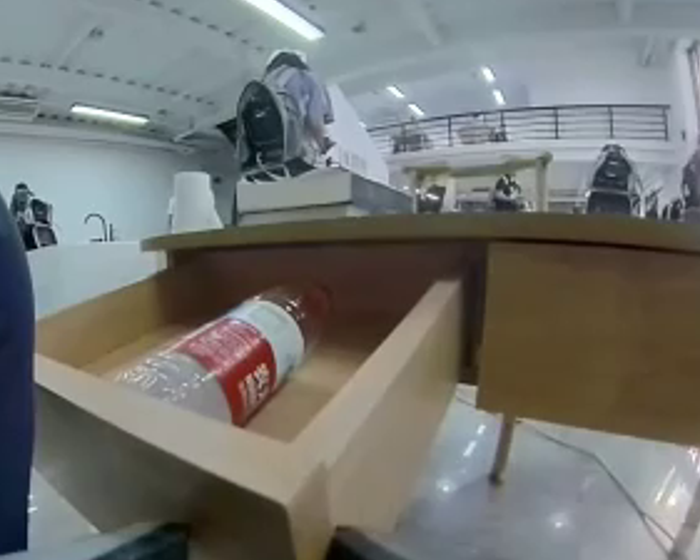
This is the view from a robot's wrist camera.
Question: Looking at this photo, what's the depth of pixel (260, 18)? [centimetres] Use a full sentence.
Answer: Pixel (260, 18) appears at a camera distance of 357.4 centimetres.

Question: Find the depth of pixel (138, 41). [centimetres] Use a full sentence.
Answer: Along the camera's viewing axis, pixel (138, 41) is 343.7 centimetres out.

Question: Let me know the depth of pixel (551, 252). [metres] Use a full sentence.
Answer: Measured from the camera, pixel (551, 252) is 0.226 metres away.

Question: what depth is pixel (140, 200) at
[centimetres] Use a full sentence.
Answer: From the viewpoint of this photo, pixel (140, 200) is 545.2 centimetres away.

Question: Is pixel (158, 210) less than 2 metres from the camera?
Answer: No.

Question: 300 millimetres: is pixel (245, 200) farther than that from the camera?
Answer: Yes.

